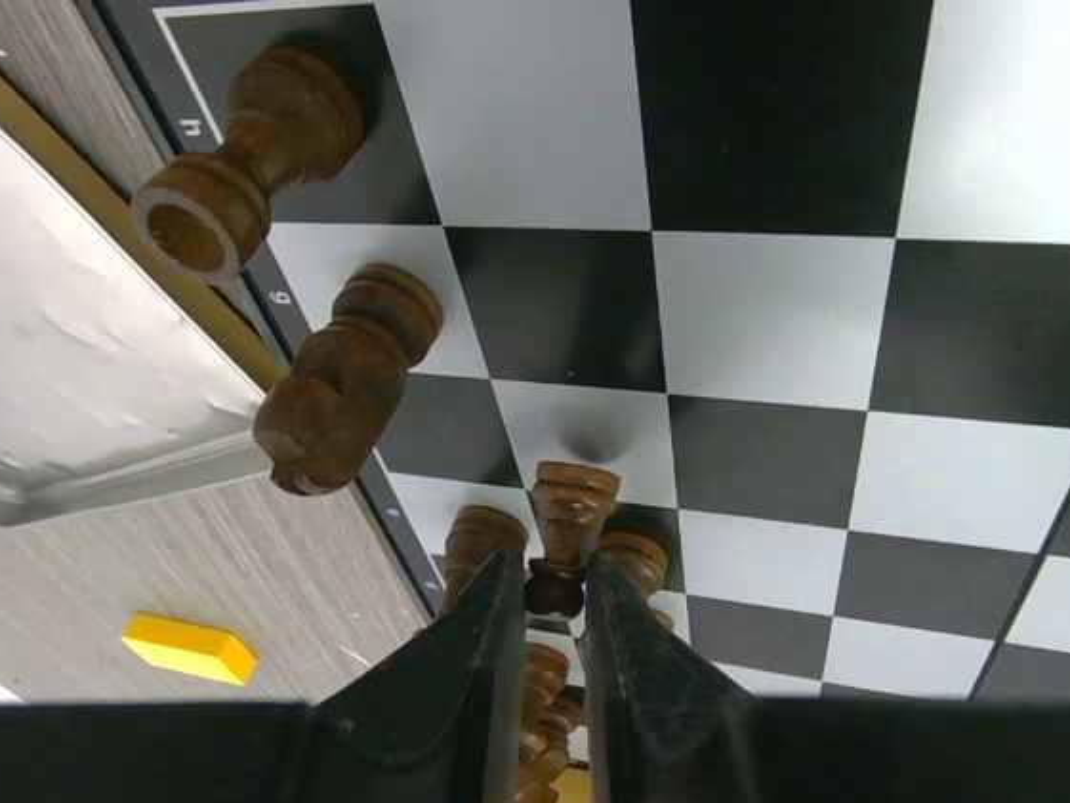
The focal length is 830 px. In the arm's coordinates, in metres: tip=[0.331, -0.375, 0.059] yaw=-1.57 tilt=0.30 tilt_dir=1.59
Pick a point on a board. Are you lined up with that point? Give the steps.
Board: at (975, 382)
Going straight down, the gripper lands at: (546, 562)
Offset right in the picture ~ 0.059 m
Offset up in the picture ~ 0.043 m
Picture right, in the arm's axes = (cos(yaw), sin(yaw)) = (cos(-1.57), sin(-1.57)) = (0.001, -1.000)
Picture up, in the arm's axes = (-sin(yaw), cos(yaw)) = (1.000, 0.001)
Move = offset right * picture right + offset up * picture up = 0.059 * (0.001, -1.000) + 0.043 * (1.000, 0.001) = (0.043, -0.059) m
New position = tip + move = (0.331, -0.375) + (0.043, -0.059) = (0.374, -0.434) m
Length of the move = sqrt(0.043**2 + (-0.059)**2) = 0.073 m
Lined up (within 0.02 m)? 0.073 >= 0.02, so no
